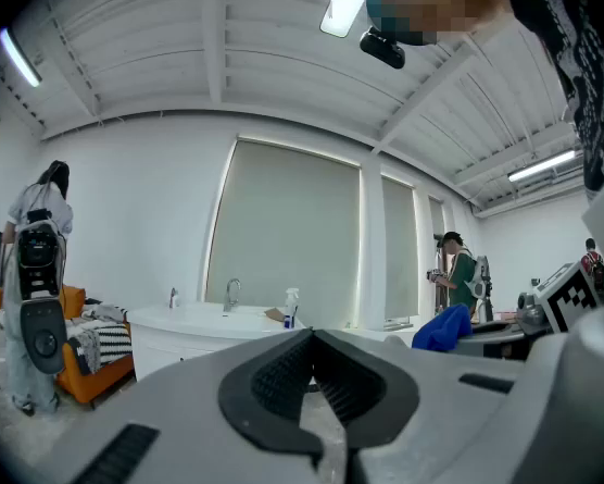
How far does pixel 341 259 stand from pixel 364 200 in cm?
79.4

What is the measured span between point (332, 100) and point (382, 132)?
0.721 meters

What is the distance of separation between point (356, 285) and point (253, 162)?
1758 mm

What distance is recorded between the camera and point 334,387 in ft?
0.239

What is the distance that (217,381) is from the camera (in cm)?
4.8

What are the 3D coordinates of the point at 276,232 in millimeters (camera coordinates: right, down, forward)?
(-248, -96, 1586)

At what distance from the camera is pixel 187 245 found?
120.8 cm

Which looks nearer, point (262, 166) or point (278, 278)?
point (278, 278)

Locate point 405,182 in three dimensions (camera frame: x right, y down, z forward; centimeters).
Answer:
(158.4, -95.0, 219.9)

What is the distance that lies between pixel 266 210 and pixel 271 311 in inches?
37.29

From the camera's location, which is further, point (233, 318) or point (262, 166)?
point (262, 166)

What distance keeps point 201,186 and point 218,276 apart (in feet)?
2.706

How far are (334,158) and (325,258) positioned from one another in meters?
1.262

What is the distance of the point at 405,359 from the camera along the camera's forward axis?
5.8 centimetres

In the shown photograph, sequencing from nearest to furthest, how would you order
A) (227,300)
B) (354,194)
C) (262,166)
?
(227,300) < (262,166) < (354,194)

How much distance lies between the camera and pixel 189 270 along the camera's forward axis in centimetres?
117.1

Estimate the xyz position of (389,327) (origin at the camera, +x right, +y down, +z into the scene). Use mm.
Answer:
(1132, 1114, 1797)

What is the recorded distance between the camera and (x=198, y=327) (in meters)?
0.687

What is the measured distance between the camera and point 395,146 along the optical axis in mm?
1817

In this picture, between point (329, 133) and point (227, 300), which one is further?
point (329, 133)

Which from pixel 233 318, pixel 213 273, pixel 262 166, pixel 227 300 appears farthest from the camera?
pixel 262 166

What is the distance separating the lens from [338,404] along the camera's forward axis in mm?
68

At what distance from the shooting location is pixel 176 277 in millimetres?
1131
